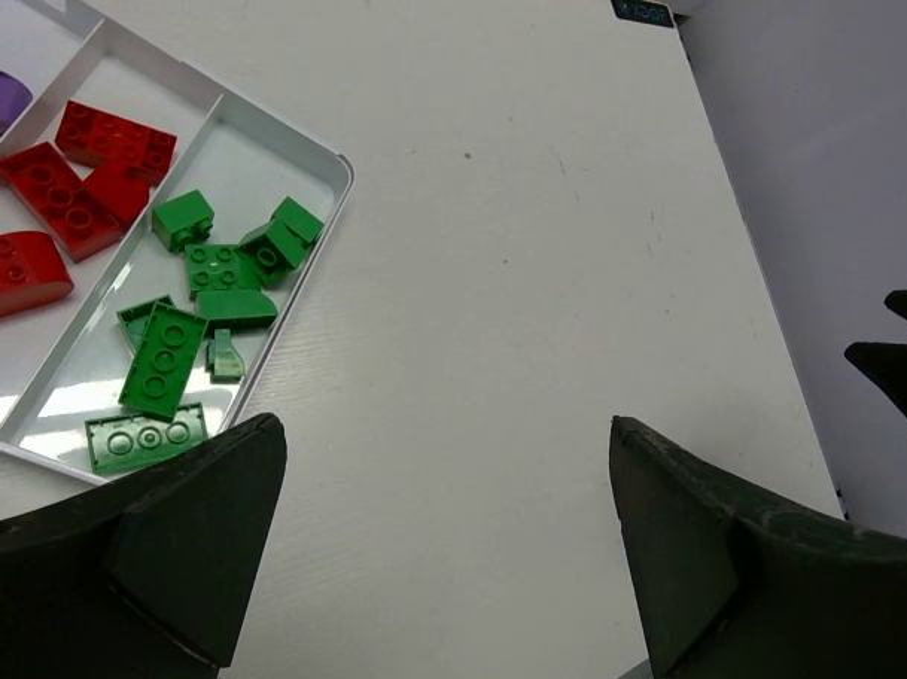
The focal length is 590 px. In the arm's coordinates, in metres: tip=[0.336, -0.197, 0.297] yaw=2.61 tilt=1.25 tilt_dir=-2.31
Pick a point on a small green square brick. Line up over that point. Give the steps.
Small green square brick: pixel (216, 267)
Going straight down, the gripper lands at: (242, 499)
Error right in the image ~ -0.037 m
Error up in the image ~ 0.146 m
Image right, in the arm's axes = (cos(yaw), sin(yaw)) = (cos(2.61), sin(2.61)) = (-0.862, 0.507)
Image up, in the arm's axes = (-sin(yaw), cos(yaw)) = (-0.507, -0.862)
Move = error right * image right + error up * image up = -0.037 * (-0.862, 0.507) + 0.146 * (-0.507, -0.862) = (-0.042, -0.145) m
Goal = tip + move = (0.336, -0.197) + (-0.042, -0.145) = (0.294, -0.342) m
Length of the move = sqrt((-0.042)**2 + (-0.145)**2) = 0.151 m
Lined up before the move (within 0.02 m)? 0.151 >= 0.02, so no
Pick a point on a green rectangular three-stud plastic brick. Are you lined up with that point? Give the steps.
Green rectangular three-stud plastic brick: pixel (164, 361)
Going straight down, the gripper lands at: (242, 499)
Error right in the image ~ -0.059 m
Error up in the image ~ 0.077 m
Image right, in the arm's axes = (cos(yaw), sin(yaw)) = (cos(2.61), sin(2.61)) = (-0.862, 0.507)
Image up, in the arm's axes = (-sin(yaw), cos(yaw)) = (-0.507, -0.862)
Move = error right * image right + error up * image up = -0.059 * (-0.862, 0.507) + 0.077 * (-0.507, -0.862) = (0.012, -0.096) m
Goal = tip + move = (0.336, -0.197) + (0.012, -0.096) = (0.348, -0.293) m
Length of the move = sqrt(0.012**2 + (-0.096)**2) = 0.097 m
Lined up (within 0.02 m)? 0.097 >= 0.02, so no
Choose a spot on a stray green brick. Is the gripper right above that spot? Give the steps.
Stray green brick: pixel (124, 442)
Going straight down, the gripper lands at: (242, 499)
Error right in the image ~ -0.073 m
Error up in the image ~ 0.029 m
Image right, in the arm's axes = (cos(yaw), sin(yaw)) = (cos(2.61), sin(2.61)) = (-0.862, 0.507)
Image up, in the arm's axes = (-sin(yaw), cos(yaw)) = (-0.507, -0.862)
Move = error right * image right + error up * image up = -0.073 * (-0.862, 0.507) + 0.029 * (-0.507, -0.862) = (0.048, -0.062) m
Goal = tip + move = (0.336, -0.197) + (0.048, -0.062) = (0.384, -0.259) m
Length of the move = sqrt(0.048**2 + (-0.062)**2) = 0.078 m
Lined up (within 0.02 m)? 0.078 >= 0.02, so no
